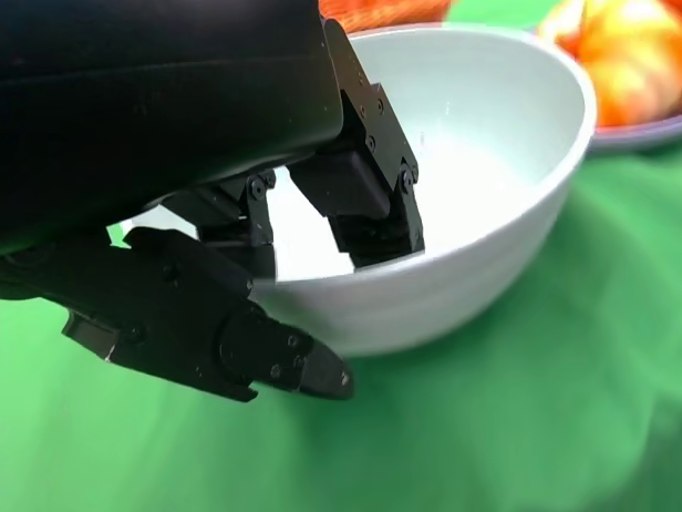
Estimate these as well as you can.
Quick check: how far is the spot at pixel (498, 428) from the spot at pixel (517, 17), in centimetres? 48.3
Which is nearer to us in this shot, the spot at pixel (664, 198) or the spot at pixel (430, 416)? spot at pixel (430, 416)
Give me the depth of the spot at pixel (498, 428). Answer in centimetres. 17.5
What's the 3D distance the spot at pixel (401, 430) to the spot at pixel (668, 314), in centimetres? 13.4
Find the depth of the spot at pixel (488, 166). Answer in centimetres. 26.1
